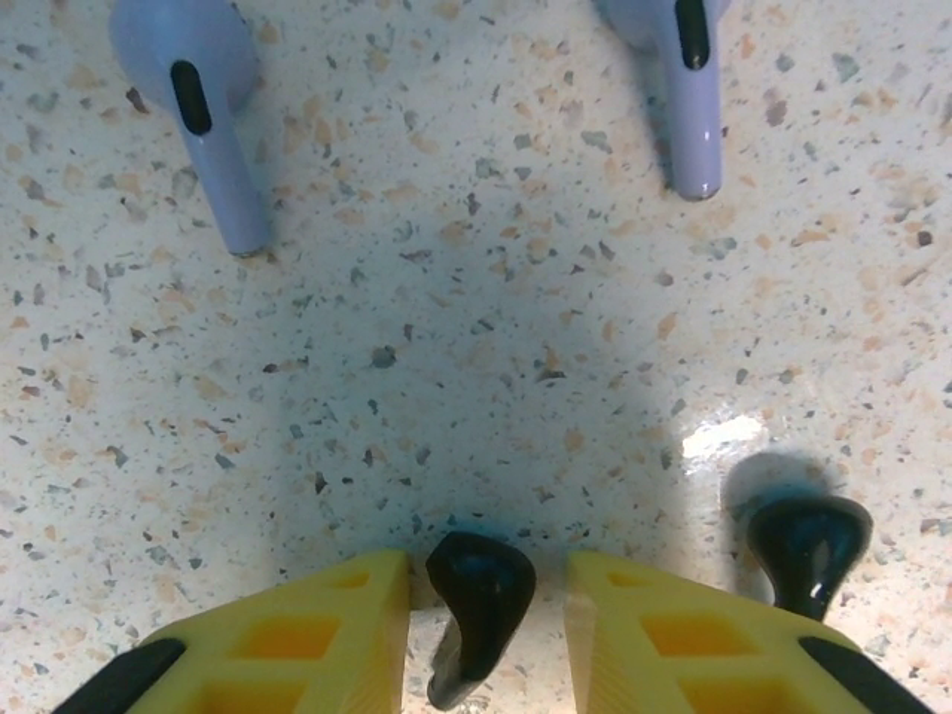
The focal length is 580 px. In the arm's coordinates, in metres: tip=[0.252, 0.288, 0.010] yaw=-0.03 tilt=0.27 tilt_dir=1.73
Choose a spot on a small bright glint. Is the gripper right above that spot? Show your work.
Small bright glint: pixel (722, 435)
Going straight down, the gripper lands at: (486, 579)
Offset right in the picture ≈ 0.035 m
Offset up in the picture ≈ 0.024 m
Picture right, in the arm's axes = (cos(yaw), sin(yaw)) = (cos(-0.03), sin(-0.03)) = (1.000, -0.030)
Picture up, in the arm's axes = (-sin(yaw), cos(yaw)) = (0.030, 1.000)
Move = offset right * picture right + offset up * picture up = 0.035 * (1.000, -0.030) + 0.024 * (0.030, 1.000) = (0.036, 0.023) m
New position = tip + move = (0.252, 0.288) + (0.036, 0.023) = (0.288, 0.311) m
Distance to move = sqrt(0.036^2 + 0.023^2) = 0.043 m
Lined up (within 0.02 m)? 0.043 >= 0.02, so no
